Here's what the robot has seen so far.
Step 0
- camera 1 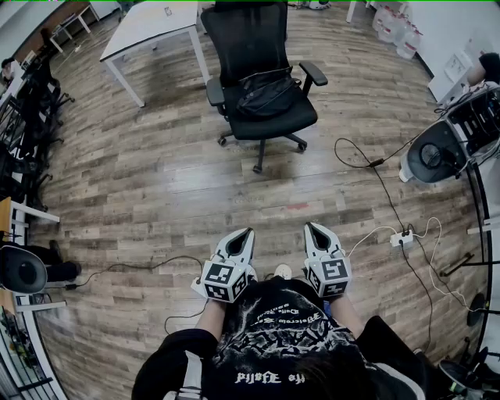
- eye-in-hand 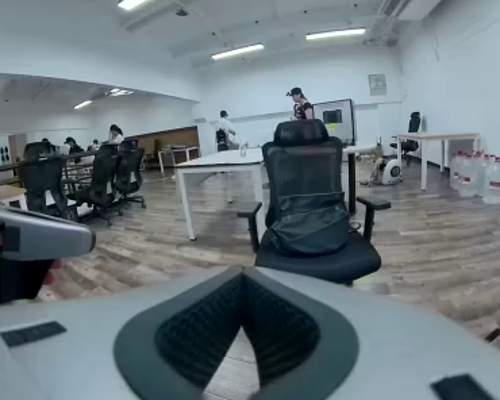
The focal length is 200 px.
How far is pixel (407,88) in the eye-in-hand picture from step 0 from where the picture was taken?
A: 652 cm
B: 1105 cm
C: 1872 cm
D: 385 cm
D

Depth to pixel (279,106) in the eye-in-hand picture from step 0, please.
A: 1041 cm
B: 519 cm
B

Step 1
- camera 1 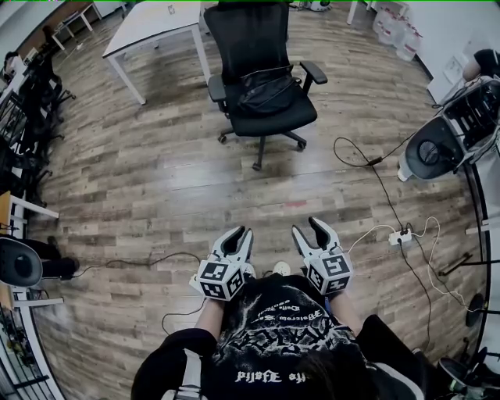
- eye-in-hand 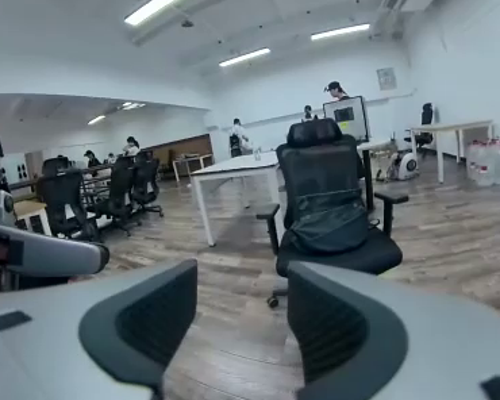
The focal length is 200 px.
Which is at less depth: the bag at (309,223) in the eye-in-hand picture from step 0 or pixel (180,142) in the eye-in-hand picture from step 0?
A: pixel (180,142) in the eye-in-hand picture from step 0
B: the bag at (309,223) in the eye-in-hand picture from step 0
B

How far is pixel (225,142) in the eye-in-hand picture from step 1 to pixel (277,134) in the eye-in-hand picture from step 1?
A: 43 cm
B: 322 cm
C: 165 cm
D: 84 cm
C

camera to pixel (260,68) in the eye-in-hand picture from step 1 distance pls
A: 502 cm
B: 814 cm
A

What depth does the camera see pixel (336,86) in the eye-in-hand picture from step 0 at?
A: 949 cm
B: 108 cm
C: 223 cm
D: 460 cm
D

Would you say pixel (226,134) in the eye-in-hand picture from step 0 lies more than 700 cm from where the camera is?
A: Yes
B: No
B

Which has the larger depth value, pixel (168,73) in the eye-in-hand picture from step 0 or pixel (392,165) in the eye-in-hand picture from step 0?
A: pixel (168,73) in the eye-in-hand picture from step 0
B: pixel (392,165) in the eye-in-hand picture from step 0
A

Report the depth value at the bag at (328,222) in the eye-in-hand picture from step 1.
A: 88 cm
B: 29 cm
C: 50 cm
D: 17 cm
A

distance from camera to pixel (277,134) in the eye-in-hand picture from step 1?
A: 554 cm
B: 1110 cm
A

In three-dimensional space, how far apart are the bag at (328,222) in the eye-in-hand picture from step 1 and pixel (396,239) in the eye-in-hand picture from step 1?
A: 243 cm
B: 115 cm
B

